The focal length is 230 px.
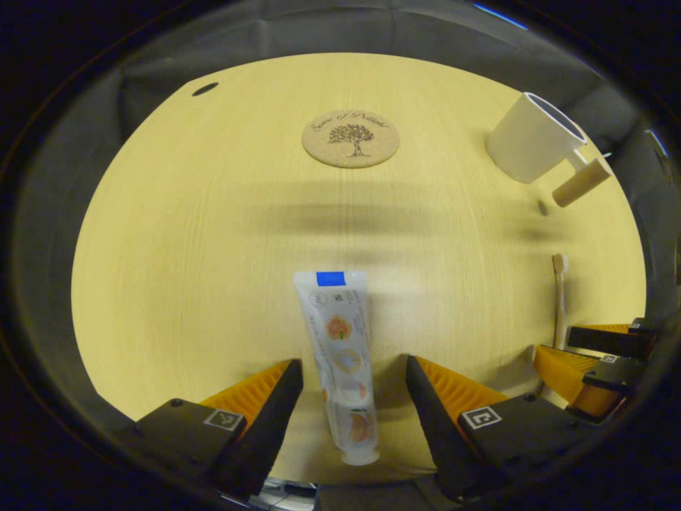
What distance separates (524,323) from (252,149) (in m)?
0.33

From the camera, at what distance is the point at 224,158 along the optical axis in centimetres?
19.8

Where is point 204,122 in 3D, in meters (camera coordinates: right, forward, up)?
(-0.195, 0.224, 0.212)

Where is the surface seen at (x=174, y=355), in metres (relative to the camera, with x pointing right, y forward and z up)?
(-0.151, 0.143, -0.099)

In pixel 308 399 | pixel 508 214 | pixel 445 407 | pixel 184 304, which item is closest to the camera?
pixel 445 407

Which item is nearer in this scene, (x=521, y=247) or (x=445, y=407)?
(x=445, y=407)

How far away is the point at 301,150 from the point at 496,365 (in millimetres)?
289

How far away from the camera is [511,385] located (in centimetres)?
13.2

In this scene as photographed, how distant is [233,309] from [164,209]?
153mm

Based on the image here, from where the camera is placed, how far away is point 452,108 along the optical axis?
23.8 centimetres

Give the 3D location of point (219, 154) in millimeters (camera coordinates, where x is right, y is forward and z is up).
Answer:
(-134, 201, 125)

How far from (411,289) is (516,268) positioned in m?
0.11

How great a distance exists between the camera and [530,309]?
151 mm

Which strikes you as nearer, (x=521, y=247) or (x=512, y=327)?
(x=512, y=327)

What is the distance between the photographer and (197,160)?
20.0cm

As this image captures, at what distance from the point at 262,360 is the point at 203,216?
0.15 meters

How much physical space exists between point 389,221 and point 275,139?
0.512 ft

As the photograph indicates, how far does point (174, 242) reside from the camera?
0.578ft

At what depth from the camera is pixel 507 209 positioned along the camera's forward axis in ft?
0.59

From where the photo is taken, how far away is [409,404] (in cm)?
13.4

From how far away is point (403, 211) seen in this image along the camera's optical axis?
180mm

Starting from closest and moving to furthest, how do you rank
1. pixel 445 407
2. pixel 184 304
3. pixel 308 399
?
1. pixel 445 407
2. pixel 308 399
3. pixel 184 304
